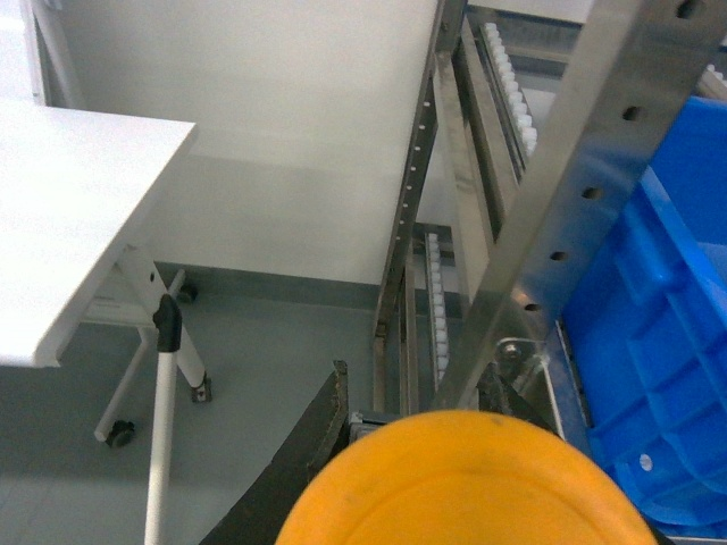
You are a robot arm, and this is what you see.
Query: Which is closer: the roller rack @ [568, 183], the yellow button @ [471, 483]?
Result: The yellow button.
Query: Which is closer: the point at [693, 315], the point at [636, 459]?
Result: The point at [693, 315].
Query: Which is closer: the point at [443, 327], the blue box @ [659, 342]?
Result: The blue box @ [659, 342].
Query: Which is closer: the point at [236, 509], the point at [643, 203]?
Result: The point at [236, 509].
Query: Which is closer: the point at [390, 290], the point at [563, 256]?
Result: The point at [563, 256].
Query: How far does the blue box @ [659, 342] sit from the yellow button @ [471, 483]? A rough figure will do.
Result: 28 centimeters.
